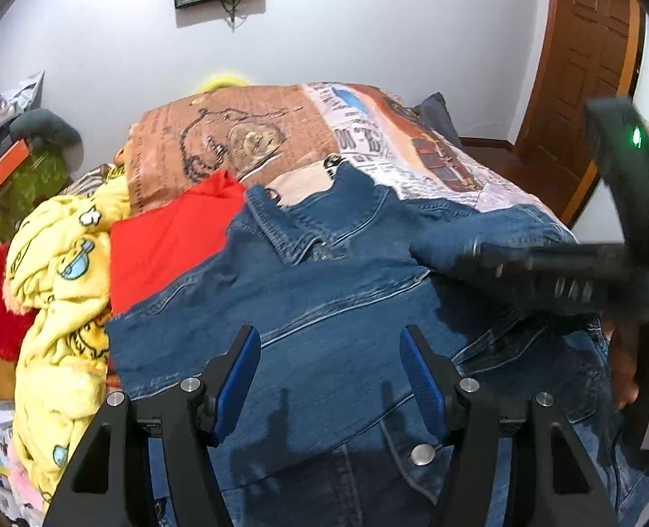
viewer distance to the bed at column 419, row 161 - 0.501 m
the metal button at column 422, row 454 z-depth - 0.142 m
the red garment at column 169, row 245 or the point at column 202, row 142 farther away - The point at column 202, row 142
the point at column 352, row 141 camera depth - 0.456 m
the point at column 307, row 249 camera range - 0.270 m
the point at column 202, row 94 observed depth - 0.523 m
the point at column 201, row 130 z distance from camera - 0.447 m
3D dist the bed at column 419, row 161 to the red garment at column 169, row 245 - 0.469 m
